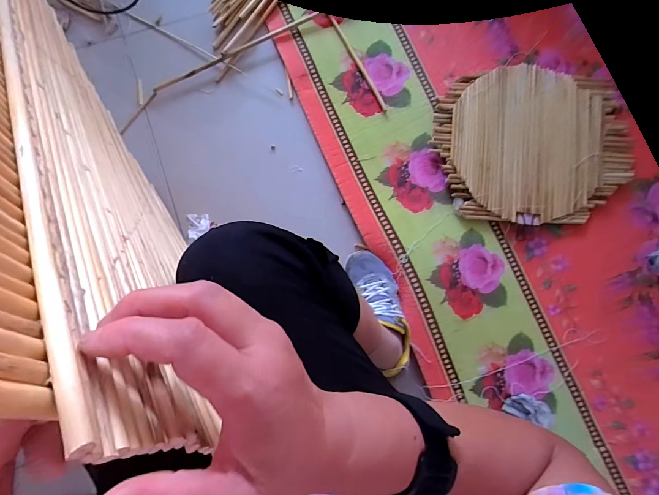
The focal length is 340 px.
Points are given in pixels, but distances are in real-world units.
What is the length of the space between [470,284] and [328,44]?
0.586 m

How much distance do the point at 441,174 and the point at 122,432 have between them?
68.3 centimetres

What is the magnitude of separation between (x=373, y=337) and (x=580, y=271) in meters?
0.571

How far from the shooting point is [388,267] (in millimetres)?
671

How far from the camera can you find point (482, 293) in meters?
0.653

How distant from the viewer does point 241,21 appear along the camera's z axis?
742 millimetres

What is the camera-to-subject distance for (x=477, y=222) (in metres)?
0.693

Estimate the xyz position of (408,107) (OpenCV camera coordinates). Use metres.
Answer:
(0.169, -0.298, 0.728)

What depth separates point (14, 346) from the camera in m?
0.117

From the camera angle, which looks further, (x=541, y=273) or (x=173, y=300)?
(x=541, y=273)

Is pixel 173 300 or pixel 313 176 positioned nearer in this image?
pixel 173 300

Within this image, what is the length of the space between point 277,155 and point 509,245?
505 millimetres

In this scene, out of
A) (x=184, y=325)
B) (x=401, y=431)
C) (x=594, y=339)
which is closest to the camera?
(x=184, y=325)

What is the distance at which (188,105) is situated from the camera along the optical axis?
72.8cm

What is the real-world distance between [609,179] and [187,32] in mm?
929

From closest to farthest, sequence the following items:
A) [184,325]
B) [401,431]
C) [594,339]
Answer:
[184,325]
[401,431]
[594,339]

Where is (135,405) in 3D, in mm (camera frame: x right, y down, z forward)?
(-87, 71, 153)

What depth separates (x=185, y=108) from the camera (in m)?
0.726

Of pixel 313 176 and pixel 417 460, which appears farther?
pixel 313 176

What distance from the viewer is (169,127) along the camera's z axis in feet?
2.360

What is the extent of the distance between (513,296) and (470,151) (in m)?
0.299

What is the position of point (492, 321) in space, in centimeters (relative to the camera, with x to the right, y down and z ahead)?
(31.2, 14.1, 65.3)

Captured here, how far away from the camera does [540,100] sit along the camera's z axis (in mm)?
717
